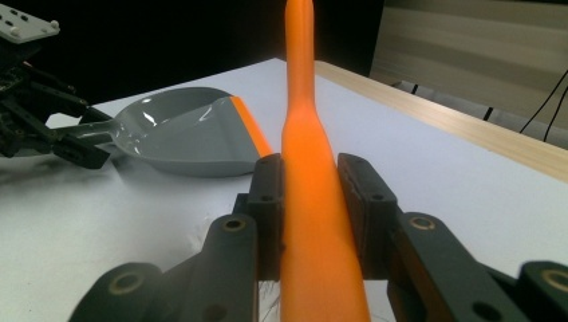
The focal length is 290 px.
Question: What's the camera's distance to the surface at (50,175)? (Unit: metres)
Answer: It's 0.292 m away.

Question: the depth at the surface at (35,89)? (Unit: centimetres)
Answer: I'd say 27.1 cm.

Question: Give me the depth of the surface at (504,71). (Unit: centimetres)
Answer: Somewhere near 115.7 cm.

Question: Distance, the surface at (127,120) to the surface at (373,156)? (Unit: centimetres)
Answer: They're about 27.2 cm apart.

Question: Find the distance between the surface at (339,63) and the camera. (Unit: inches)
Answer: About 45.6 in from the camera.

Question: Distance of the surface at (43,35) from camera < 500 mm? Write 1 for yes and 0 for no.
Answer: 1

